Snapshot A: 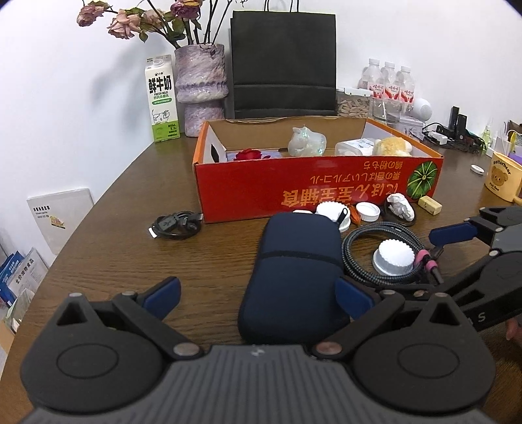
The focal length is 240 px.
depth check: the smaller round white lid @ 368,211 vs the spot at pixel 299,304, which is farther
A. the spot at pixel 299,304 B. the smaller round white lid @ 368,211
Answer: B
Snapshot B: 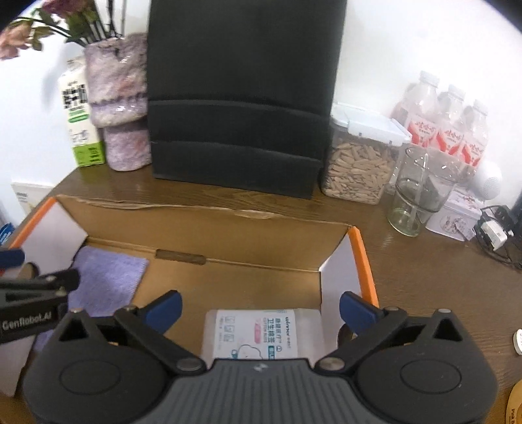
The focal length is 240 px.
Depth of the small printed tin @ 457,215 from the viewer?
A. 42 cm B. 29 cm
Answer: B
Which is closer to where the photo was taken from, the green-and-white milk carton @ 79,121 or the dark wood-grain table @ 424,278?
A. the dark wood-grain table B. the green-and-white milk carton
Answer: A
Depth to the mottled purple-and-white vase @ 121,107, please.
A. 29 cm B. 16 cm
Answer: A
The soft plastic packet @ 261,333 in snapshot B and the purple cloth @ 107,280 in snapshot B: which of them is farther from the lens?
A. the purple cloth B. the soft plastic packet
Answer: A
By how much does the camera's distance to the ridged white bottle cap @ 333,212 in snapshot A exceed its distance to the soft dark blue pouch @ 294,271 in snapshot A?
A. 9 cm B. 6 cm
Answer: A
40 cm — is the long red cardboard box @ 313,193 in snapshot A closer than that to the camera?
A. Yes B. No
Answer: A
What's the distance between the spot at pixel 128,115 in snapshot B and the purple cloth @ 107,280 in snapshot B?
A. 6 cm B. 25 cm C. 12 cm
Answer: B
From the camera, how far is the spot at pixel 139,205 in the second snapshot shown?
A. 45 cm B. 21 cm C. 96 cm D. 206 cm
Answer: B
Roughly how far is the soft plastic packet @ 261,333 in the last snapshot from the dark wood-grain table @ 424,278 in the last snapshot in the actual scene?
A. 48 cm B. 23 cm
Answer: B
